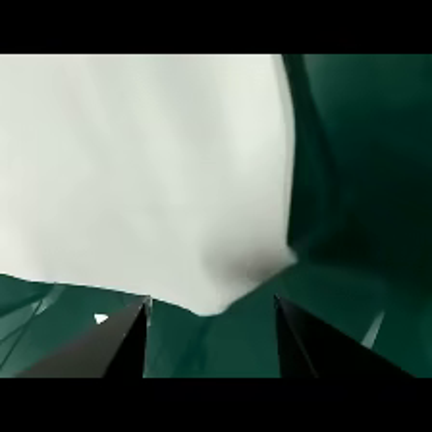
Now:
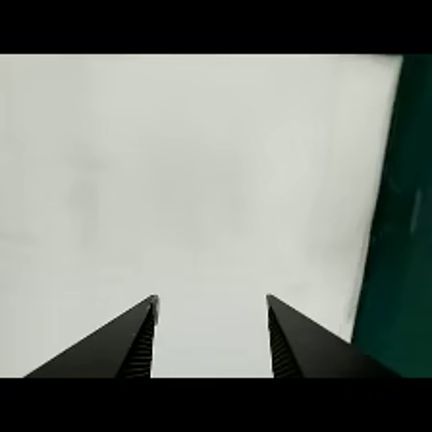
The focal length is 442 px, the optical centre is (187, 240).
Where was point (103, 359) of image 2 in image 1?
on the gripper
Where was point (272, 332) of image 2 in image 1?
on the gripper
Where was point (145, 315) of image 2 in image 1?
on the gripper
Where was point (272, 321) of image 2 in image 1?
on the gripper
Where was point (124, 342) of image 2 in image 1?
on the gripper
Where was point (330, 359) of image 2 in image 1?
on the gripper
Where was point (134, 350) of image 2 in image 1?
on the gripper
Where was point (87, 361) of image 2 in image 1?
on the gripper
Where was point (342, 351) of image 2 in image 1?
on the gripper
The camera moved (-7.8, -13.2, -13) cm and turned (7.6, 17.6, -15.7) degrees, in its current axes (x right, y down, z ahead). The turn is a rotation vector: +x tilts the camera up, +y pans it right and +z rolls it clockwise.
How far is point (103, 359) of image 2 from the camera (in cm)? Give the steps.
Match in image 1: it moves with the camera, so can't triangulate
Depth ≈ 11.4 cm
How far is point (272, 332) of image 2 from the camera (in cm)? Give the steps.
Match in image 1: it moves with the camera, so can't triangulate
Depth ≈ 15.1 cm
